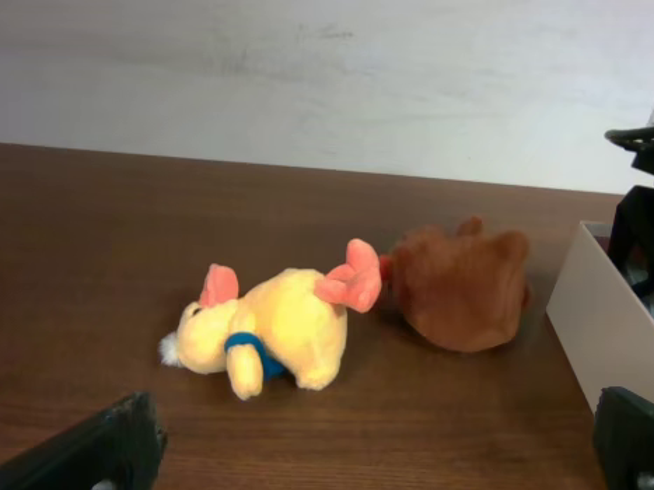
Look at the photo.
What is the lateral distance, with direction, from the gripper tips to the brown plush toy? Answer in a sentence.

Measured left/right from the fingertips, the brown plush toy sits 5.1 cm to the right.

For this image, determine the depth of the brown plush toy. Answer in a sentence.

From the lens, the brown plush toy is about 32.8 cm away.

